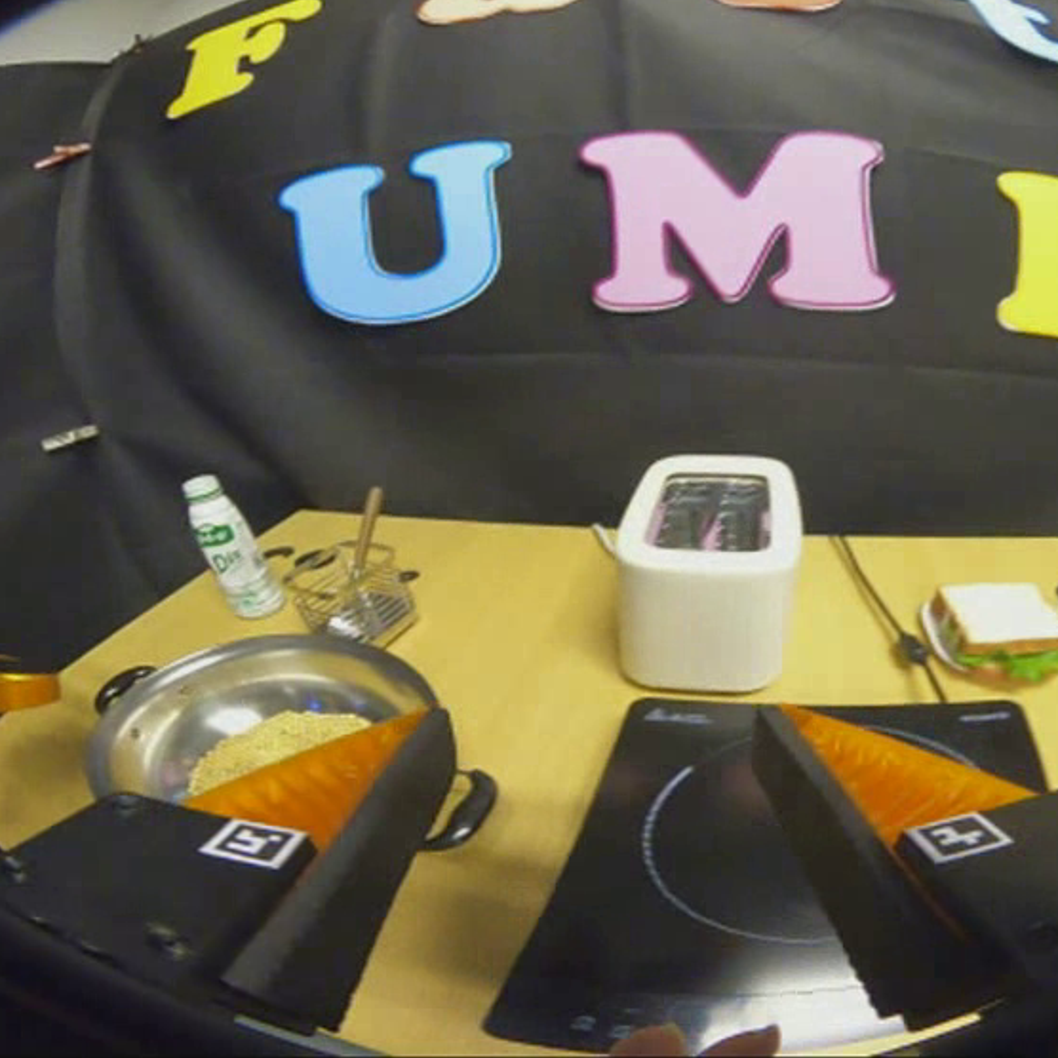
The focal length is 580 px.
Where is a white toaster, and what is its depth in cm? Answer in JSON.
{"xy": [708, 571], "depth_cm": 33.6}
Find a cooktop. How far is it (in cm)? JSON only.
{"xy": [695, 859], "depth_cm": 23.6}
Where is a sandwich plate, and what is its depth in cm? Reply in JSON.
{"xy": [999, 628], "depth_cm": 35.3}
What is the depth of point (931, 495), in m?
0.70
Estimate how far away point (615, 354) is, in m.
0.70
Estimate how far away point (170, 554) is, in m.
0.81
